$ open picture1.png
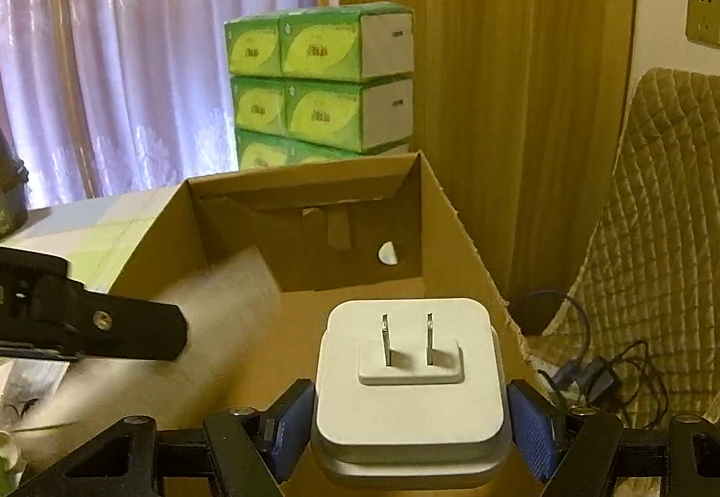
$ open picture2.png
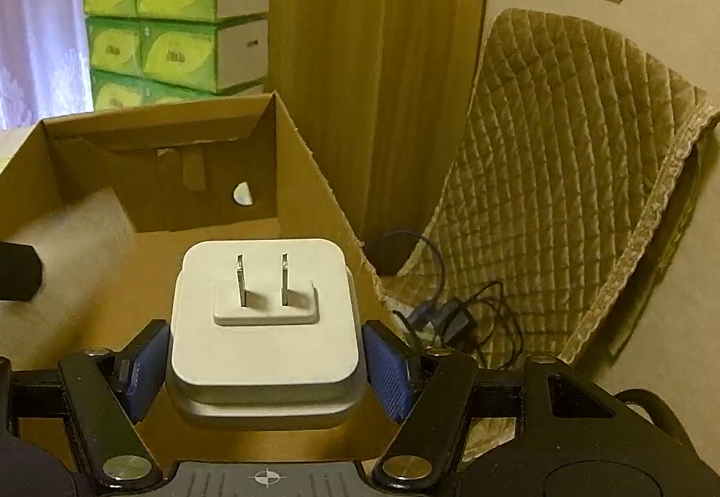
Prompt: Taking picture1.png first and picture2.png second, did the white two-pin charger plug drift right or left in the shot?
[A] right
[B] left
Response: B

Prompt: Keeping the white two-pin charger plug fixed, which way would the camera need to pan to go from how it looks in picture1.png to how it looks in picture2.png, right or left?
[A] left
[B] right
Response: B

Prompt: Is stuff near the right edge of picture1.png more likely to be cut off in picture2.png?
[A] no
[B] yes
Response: A

